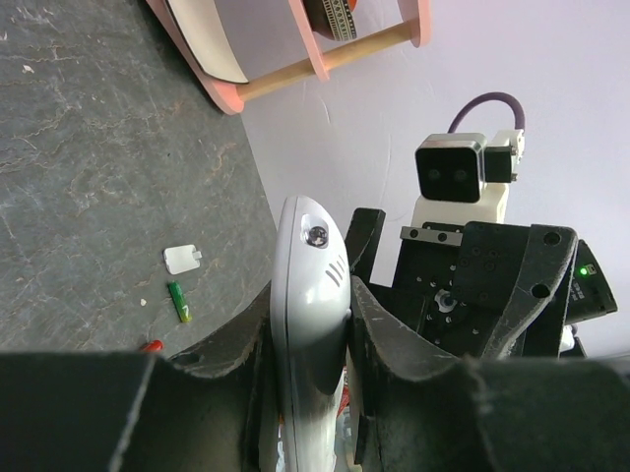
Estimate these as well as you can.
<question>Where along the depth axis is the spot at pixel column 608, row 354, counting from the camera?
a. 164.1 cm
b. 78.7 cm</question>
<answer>b</answer>
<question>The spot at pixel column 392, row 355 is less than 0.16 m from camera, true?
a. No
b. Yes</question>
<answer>b</answer>
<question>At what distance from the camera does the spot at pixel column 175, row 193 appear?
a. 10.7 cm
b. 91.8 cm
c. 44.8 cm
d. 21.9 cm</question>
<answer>c</answer>
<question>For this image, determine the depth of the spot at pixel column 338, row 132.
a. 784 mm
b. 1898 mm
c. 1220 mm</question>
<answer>a</answer>
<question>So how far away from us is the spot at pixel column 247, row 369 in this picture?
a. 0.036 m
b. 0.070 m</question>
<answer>b</answer>
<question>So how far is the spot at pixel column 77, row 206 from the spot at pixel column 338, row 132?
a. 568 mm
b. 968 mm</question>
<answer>a</answer>
